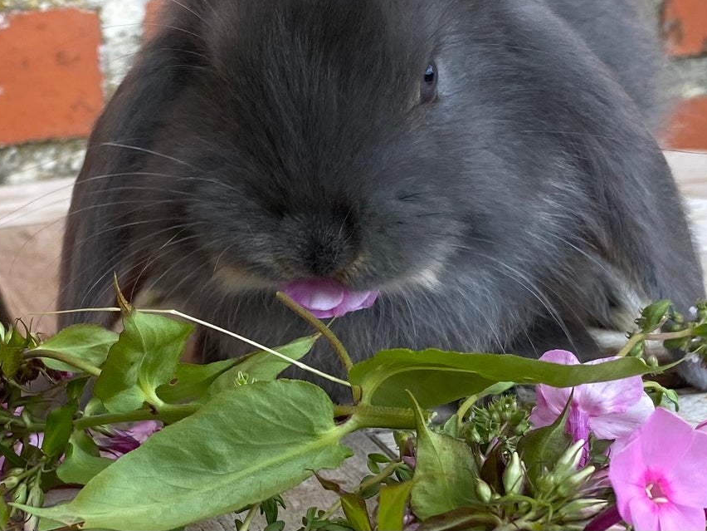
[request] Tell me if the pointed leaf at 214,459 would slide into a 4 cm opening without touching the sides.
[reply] Yes.
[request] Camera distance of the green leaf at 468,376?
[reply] 42 cm.
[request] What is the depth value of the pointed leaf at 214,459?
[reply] 39 cm.
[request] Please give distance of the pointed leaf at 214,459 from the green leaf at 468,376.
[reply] 7 cm.
